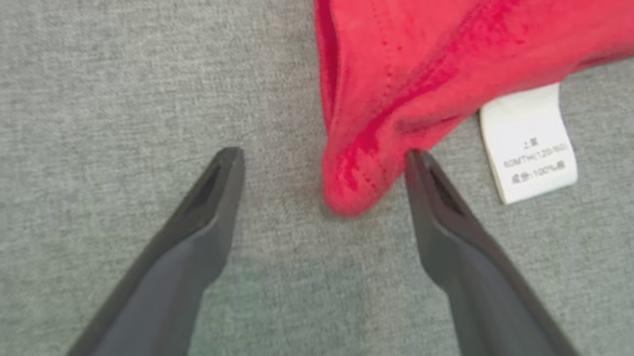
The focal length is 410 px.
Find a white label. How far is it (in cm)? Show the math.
Location: (525, 134)
Endpoints: (516, 92), (539, 193)
Apparent size = √((539 − 516)² + (193 − 92)²) = 104 px
Actual size ≈ 3.0 cm
Distance = focal length × actual size / apparent size = 410 × 3.0 / 104 = 11.8 cm
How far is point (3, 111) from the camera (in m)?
0.098
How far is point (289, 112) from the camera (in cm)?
11.0
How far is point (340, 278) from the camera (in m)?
0.105
